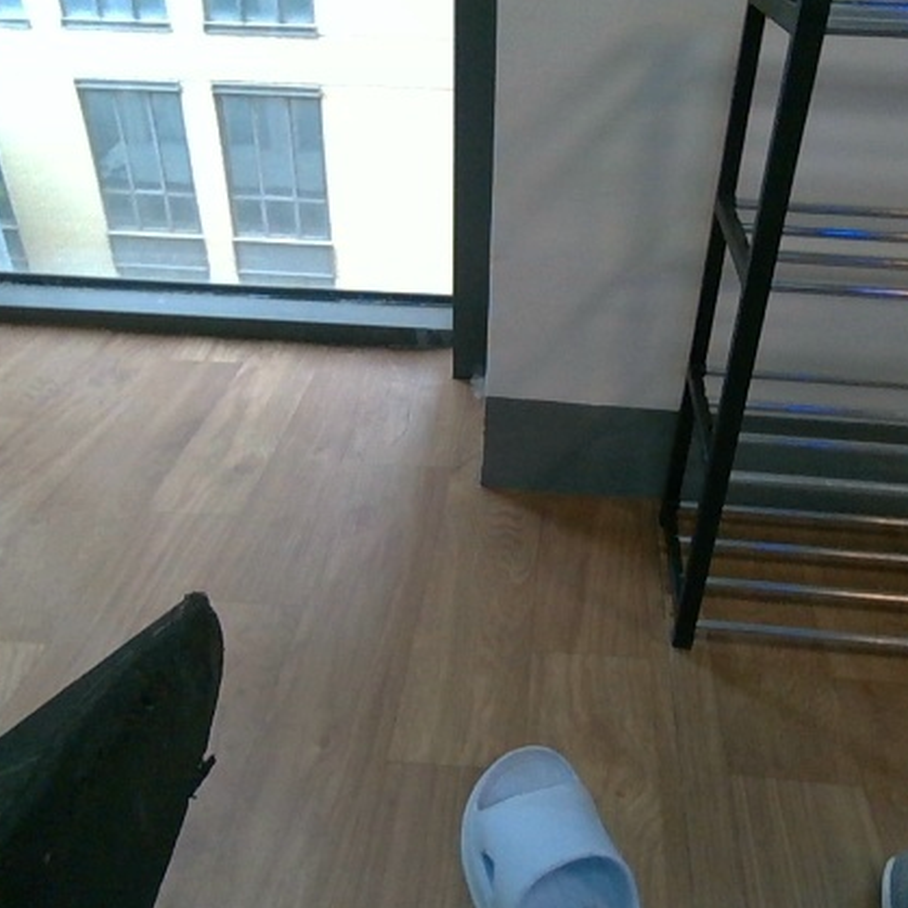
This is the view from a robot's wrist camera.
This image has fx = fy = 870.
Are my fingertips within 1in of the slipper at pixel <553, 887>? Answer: no
